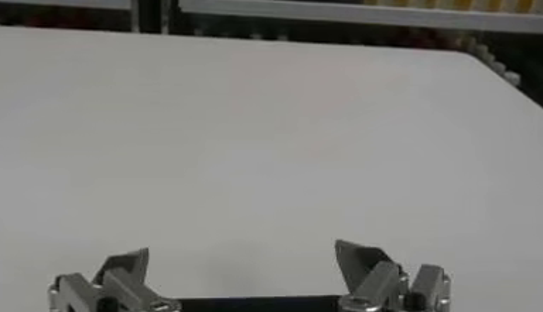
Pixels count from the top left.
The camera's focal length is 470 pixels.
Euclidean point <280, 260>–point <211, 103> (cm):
21.5
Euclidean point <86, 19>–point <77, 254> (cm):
107.6
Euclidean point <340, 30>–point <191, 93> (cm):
92.3
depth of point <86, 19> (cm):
119.5
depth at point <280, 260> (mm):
295
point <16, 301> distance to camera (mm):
243
